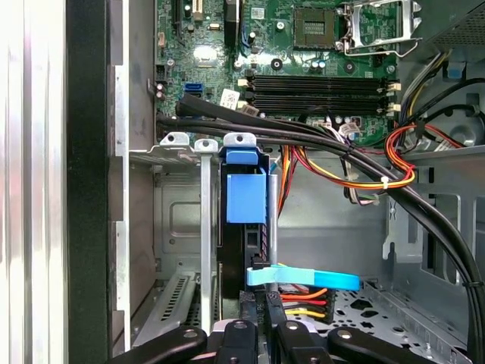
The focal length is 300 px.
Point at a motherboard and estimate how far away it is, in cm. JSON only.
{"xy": [267, 58], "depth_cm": 29.9}
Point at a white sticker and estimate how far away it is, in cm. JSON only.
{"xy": [229, 98], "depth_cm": 23.2}
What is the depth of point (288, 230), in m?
0.320
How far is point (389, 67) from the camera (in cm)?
30.5
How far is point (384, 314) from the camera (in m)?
0.255
